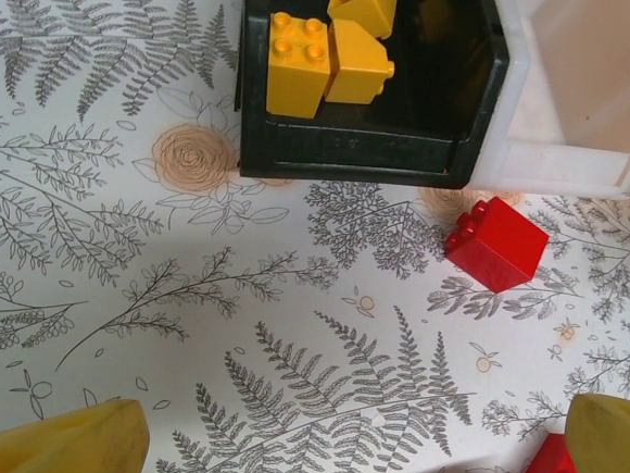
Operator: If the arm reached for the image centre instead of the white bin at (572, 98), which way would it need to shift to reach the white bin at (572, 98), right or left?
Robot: right
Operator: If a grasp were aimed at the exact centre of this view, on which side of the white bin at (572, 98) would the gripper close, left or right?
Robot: left
